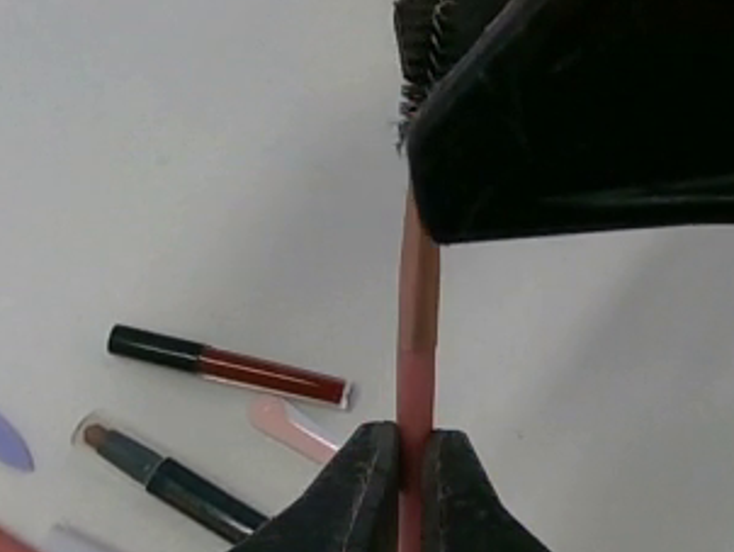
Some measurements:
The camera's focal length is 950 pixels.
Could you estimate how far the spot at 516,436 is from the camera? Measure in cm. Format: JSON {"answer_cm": 40.2}
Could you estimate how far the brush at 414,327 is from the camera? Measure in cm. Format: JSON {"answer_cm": 13.4}
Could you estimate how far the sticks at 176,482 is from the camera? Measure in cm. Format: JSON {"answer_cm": 37.7}
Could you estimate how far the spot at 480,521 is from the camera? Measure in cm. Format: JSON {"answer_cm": 10.1}
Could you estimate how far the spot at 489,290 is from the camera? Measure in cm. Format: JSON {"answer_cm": 43.2}
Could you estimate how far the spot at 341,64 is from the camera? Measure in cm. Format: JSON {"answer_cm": 48.3}
